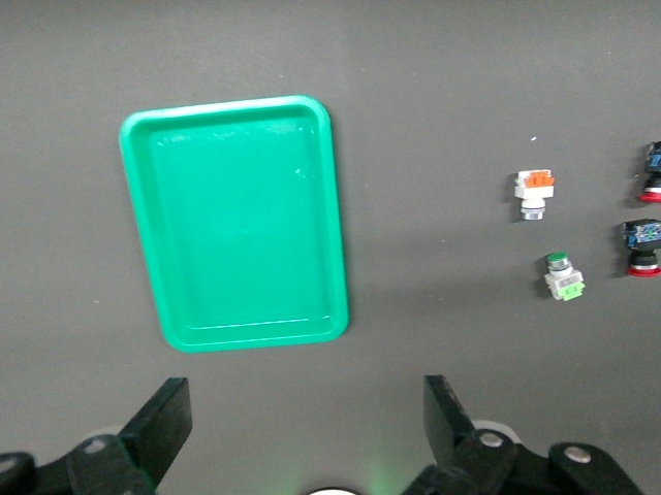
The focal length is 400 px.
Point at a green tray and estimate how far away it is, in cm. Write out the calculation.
Location: (232, 188)
Edges: (222, 104), (246, 348)
Size in pixels = √((246 − 222)² + (348 − 104)²) = 245 px
Actual size ≈ 33.2 cm
Distance = focal length × actual size ÷ size in pixels = 400 × 33.2 ÷ 245 = 54.2 cm
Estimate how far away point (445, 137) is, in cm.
52.2
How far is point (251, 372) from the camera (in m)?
0.615
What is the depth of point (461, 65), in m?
0.499
